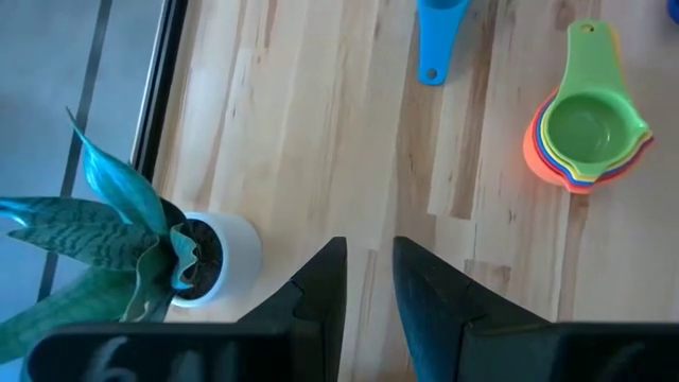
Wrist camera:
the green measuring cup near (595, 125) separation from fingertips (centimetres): 28.4
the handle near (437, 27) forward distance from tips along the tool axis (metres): 0.302
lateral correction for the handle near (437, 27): right
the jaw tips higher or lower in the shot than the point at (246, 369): higher
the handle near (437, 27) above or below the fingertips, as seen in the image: above
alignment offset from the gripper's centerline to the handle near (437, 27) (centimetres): right by 9.0, up by 9.8
